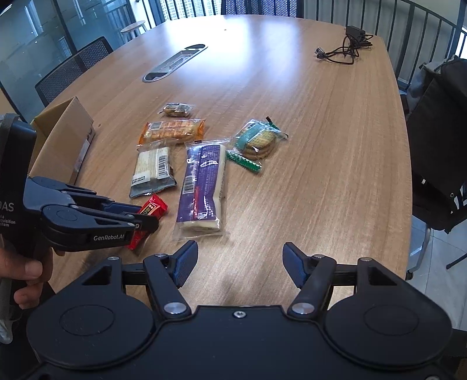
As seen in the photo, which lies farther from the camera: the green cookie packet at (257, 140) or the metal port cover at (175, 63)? metal port cover
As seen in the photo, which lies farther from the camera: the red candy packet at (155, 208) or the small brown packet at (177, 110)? small brown packet
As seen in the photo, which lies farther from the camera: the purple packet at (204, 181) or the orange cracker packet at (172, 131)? orange cracker packet
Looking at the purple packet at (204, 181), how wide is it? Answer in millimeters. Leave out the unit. 47
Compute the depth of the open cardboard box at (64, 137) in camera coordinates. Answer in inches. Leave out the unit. 11.0
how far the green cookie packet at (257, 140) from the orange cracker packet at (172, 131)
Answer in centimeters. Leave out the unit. 13.0
